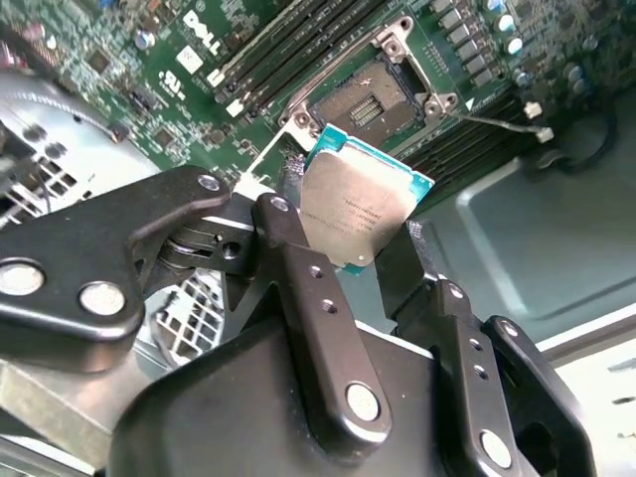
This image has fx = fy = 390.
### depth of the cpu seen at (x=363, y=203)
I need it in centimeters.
14.4 centimeters.

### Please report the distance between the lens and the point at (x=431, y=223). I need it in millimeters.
291 millimeters.

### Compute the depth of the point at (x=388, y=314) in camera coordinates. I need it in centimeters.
13.5 centimeters.

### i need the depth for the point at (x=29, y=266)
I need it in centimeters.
5.8 centimeters.

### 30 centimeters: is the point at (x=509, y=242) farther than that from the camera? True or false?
False.

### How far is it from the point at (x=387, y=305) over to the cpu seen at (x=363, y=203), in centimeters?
3.8 centimeters.

